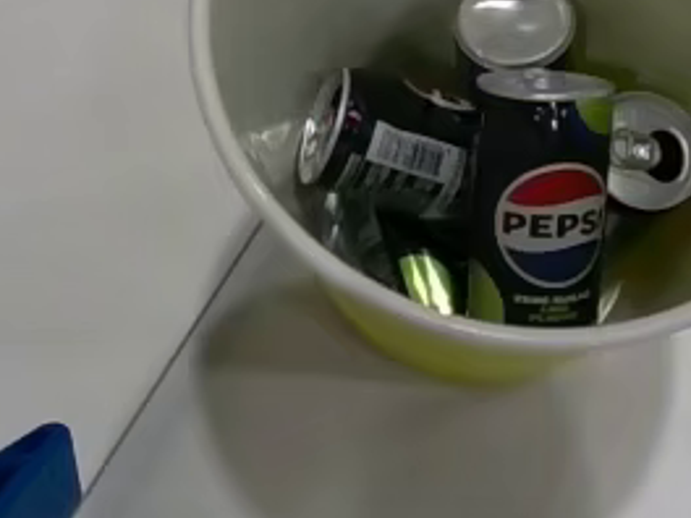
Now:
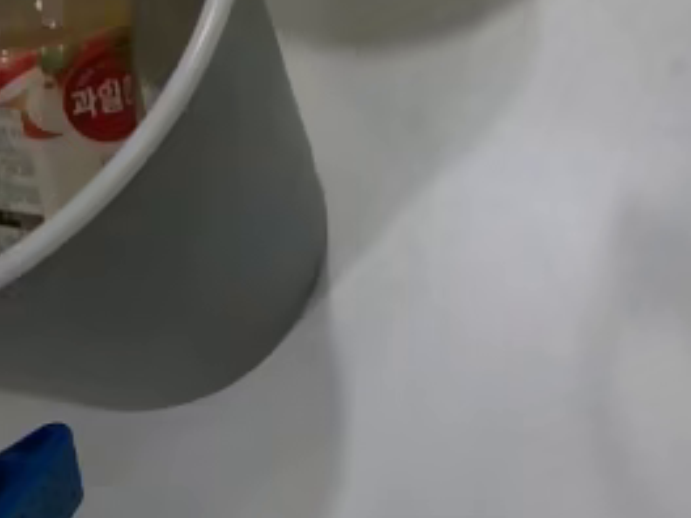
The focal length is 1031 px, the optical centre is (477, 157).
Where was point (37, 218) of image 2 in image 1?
out of view
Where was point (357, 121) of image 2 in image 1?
out of view
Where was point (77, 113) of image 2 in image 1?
out of view
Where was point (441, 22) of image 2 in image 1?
out of view
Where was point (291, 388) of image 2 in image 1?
out of view
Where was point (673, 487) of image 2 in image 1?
out of view
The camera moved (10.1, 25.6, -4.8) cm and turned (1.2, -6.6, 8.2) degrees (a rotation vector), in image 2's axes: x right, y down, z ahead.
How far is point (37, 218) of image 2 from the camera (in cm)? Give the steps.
Match in image 1: out of view, so can't triangulate
Depth ≈ 36.7 cm
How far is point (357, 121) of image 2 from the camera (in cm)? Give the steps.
Match in image 1: out of view, so can't triangulate
Depth ≈ 48.4 cm
